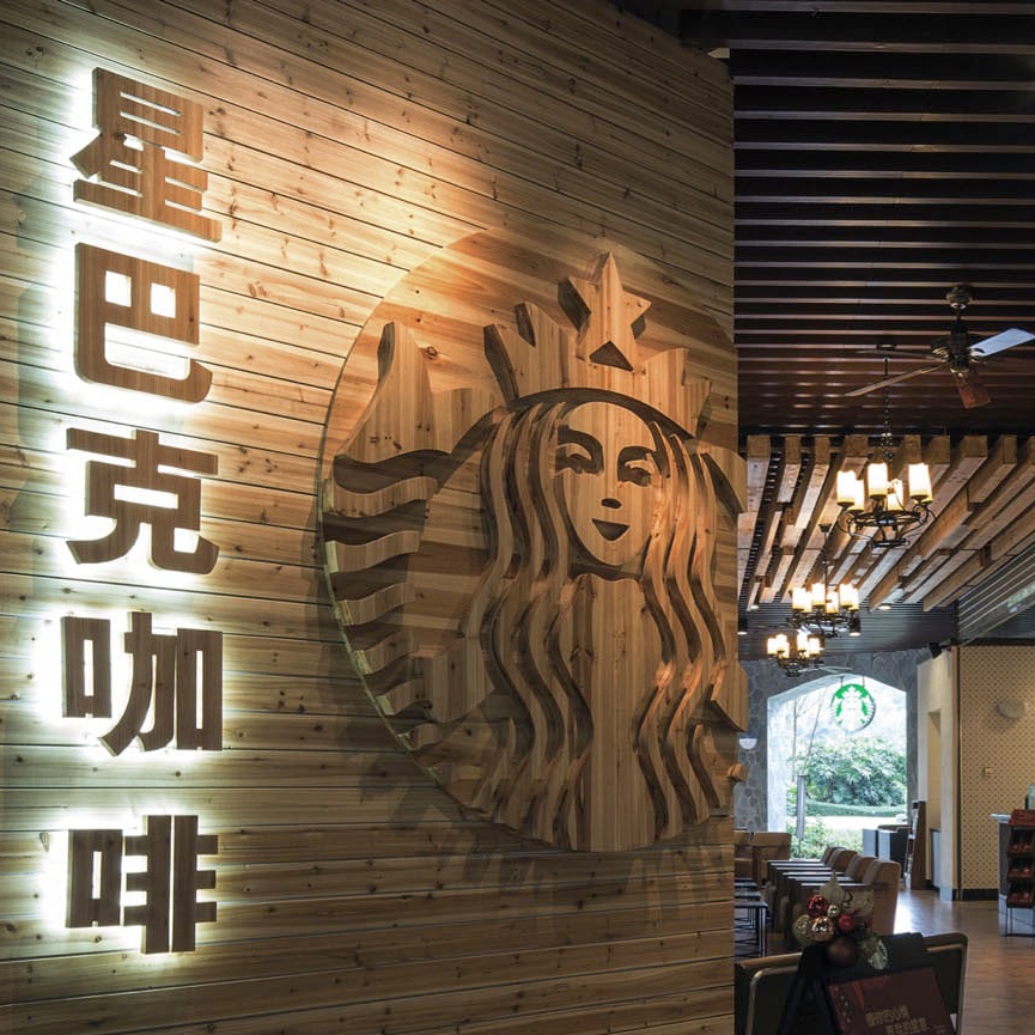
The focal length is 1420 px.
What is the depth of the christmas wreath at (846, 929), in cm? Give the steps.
Edge pixels: (793, 935), (881, 936)
Actual size ~ 28.4 cm
Size in the image = sqrt((881 - 793)**2 + (936 - 935)**2) = 88 px
Distance = focal length * actual size / size in the image = 1420 * 28.4 / 88 = 458.3 cm
